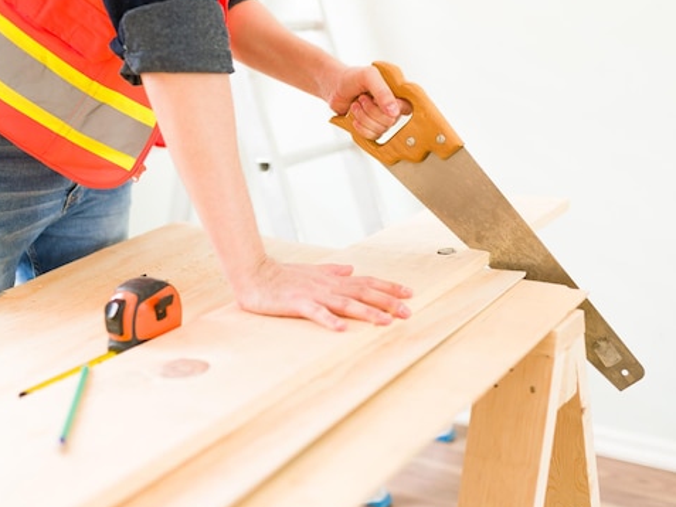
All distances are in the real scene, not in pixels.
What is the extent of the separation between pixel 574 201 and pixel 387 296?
1.30 meters

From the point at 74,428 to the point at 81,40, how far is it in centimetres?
58

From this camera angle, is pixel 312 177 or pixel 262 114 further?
pixel 312 177

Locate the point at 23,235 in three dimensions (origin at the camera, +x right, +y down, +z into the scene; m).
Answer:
(-0.46, -0.03, 1.33)

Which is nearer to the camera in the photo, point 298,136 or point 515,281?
point 515,281

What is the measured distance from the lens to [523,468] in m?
1.10

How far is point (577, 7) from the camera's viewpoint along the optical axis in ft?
7.02

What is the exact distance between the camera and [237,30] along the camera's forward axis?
1411 mm

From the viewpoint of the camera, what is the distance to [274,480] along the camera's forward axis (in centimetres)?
81

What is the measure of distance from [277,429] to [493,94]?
5.35ft

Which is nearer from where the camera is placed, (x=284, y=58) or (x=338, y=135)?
(x=284, y=58)

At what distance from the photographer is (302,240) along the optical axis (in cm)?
255

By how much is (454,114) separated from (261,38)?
108 cm

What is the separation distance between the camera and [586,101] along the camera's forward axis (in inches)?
86.3

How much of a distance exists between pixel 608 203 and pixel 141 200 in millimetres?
1528

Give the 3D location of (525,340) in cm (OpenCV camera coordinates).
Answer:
(22, 10, 107)

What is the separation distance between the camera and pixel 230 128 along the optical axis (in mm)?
1036

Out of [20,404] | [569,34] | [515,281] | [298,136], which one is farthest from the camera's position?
[298,136]

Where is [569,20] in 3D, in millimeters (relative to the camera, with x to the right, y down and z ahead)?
(558, -563, 2157)

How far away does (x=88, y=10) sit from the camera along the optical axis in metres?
1.16

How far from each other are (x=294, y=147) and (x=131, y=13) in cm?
173

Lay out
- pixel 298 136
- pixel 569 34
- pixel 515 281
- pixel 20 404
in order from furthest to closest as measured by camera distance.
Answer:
1. pixel 298 136
2. pixel 569 34
3. pixel 515 281
4. pixel 20 404

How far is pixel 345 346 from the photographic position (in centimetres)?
100
